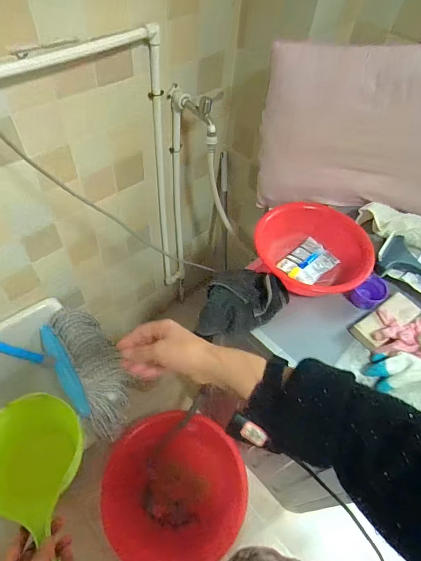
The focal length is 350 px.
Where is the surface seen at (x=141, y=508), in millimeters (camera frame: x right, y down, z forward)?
(-238, 794, 1211)

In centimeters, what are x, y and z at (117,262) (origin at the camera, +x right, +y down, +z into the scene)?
(-34.3, -6.5, 128.2)

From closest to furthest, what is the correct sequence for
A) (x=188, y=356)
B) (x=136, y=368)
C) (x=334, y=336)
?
(x=188, y=356), (x=136, y=368), (x=334, y=336)

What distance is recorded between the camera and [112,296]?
4.558 ft

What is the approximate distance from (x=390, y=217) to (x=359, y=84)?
0.313 meters

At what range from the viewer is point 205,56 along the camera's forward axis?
0.918m

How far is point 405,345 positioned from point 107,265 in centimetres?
96.4

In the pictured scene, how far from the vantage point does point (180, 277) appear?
161.5 centimetres

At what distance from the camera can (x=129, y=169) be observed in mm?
1020

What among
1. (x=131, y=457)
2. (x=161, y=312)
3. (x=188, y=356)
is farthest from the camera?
(x=161, y=312)

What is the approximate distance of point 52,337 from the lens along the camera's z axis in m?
1.099

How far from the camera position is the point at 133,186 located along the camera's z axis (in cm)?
107.2

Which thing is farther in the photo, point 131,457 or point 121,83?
point 131,457

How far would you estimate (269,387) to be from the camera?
15.14 inches

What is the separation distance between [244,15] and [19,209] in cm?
75.3

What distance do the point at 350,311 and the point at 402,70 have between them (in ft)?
1.674

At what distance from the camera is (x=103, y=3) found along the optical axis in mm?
687

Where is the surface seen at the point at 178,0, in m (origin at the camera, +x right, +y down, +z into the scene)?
(-0.070, -0.621, 0.773)

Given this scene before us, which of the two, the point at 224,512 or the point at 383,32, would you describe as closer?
the point at 383,32

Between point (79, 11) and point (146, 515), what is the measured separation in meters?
1.438

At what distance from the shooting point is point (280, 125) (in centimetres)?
87.8

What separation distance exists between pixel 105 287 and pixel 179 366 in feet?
3.228

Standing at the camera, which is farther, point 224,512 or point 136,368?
point 224,512
